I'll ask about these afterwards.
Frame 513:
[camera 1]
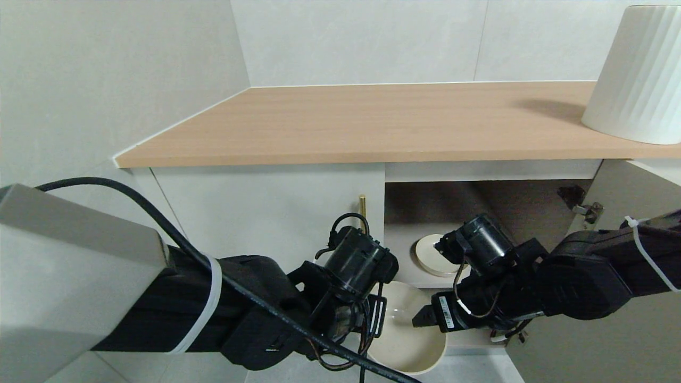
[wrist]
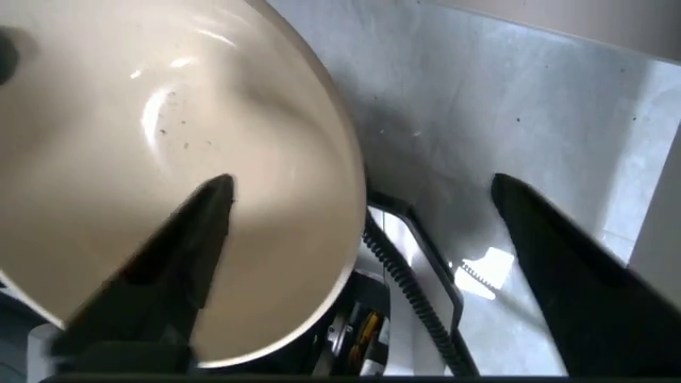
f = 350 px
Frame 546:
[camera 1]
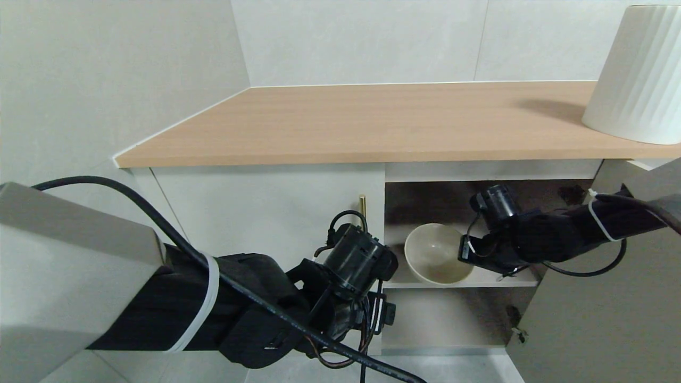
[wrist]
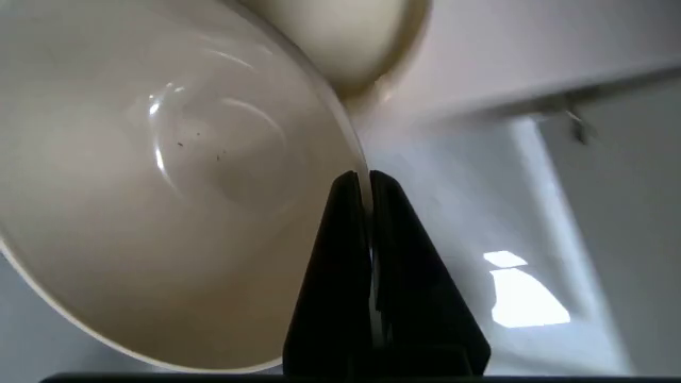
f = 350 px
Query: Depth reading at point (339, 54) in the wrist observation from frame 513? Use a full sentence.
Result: The distance from the camera to point (339, 54) in the wrist observation from frame 513 is 0.626 m.
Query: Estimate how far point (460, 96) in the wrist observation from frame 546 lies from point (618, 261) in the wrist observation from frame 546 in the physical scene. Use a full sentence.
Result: In the real scene, point (618, 261) in the wrist observation from frame 546 and point (460, 96) in the wrist observation from frame 546 are separated by 0.330 m, point to point.
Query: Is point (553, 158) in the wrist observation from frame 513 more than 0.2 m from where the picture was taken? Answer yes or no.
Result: yes
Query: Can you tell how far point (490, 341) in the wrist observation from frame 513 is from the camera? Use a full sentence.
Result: The estimated depth of point (490, 341) in the wrist observation from frame 513 from the camera is 0.705 m.
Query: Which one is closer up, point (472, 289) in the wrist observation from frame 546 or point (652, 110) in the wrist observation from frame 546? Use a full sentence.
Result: Of point (472, 289) in the wrist observation from frame 546 and point (652, 110) in the wrist observation from frame 546, the shallower in depth is point (652, 110) in the wrist observation from frame 546.
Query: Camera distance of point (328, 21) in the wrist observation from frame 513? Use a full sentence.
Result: In camera coordinates, point (328, 21) in the wrist observation from frame 513 has a depth of 0.613 m.
